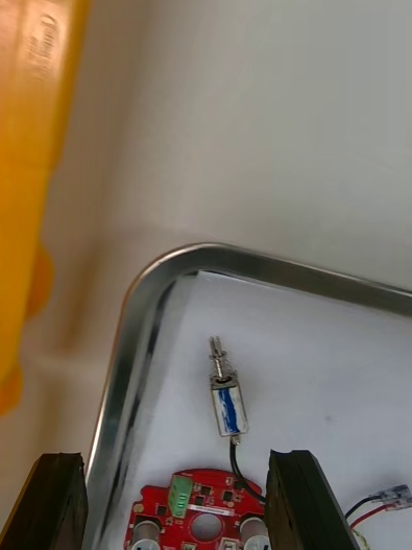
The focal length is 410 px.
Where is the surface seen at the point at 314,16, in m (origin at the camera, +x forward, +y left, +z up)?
(0.183, -0.048, 0.115)

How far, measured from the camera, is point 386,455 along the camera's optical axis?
0.247 m

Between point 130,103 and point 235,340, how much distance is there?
12.8 cm

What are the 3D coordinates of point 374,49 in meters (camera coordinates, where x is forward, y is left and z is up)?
(0.189, -0.077, 0.103)

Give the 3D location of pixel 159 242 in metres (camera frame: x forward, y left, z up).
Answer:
(0.205, 0.024, 0.016)

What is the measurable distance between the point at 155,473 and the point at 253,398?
0.073 meters

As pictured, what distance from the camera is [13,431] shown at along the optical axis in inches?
8.95

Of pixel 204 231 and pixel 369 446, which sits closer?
pixel 204 231

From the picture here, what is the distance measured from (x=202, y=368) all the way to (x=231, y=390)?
20 mm

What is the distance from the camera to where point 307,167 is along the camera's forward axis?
20.1 cm

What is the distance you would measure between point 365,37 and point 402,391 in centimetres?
18.3

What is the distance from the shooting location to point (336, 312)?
8.63 inches

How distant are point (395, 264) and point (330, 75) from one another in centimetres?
10.0

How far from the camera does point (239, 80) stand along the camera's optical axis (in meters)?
0.187

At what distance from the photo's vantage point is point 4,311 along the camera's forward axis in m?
0.138

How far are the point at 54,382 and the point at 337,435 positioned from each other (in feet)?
0.536

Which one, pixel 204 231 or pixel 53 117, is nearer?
pixel 53 117

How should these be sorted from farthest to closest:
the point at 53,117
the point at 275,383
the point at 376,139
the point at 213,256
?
1. the point at 275,383
2. the point at 376,139
3. the point at 213,256
4. the point at 53,117

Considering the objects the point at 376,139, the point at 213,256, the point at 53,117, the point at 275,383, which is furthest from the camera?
the point at 275,383

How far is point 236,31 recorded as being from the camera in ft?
0.595

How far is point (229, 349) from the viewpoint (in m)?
0.219

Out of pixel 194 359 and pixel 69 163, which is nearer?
pixel 69 163

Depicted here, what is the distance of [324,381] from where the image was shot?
230 millimetres
